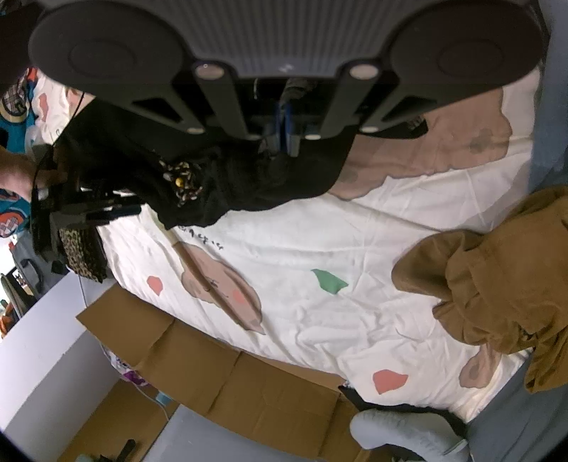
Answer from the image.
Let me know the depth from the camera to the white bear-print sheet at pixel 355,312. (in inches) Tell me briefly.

That's 14.9 inches.

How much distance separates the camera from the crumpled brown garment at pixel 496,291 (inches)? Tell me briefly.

7.6 inches or so.

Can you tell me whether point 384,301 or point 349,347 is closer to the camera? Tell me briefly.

It's point 384,301.

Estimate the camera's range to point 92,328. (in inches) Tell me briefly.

Depth: 20.5 inches.

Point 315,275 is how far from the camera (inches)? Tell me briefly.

It's 14.5 inches away.

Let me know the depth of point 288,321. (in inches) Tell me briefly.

Point 288,321 sits about 17.9 inches away.

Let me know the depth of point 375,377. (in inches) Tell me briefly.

The camera is 15.3 inches from point 375,377.

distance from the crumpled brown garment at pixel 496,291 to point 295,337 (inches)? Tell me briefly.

Around 14.7 inches.

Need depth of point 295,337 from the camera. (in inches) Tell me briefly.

The camera is 18.4 inches from point 295,337.

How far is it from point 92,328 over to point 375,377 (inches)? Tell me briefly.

Estimated: 27.6 inches.

